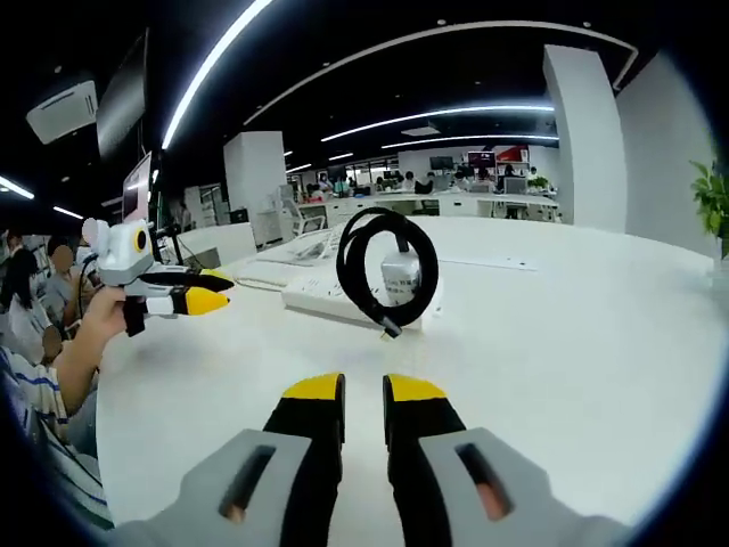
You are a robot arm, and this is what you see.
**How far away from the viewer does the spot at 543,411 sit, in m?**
0.113

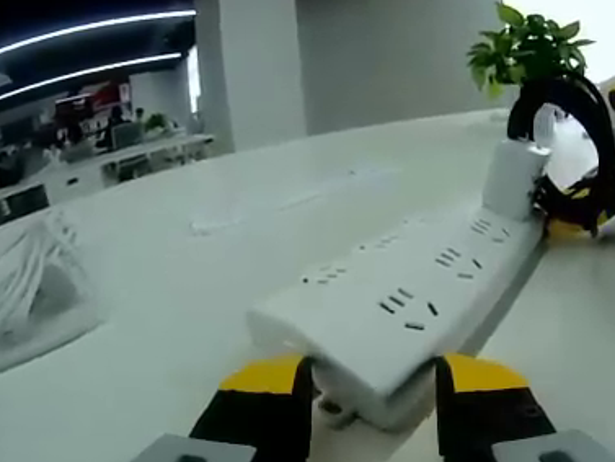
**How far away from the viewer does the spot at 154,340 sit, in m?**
0.189

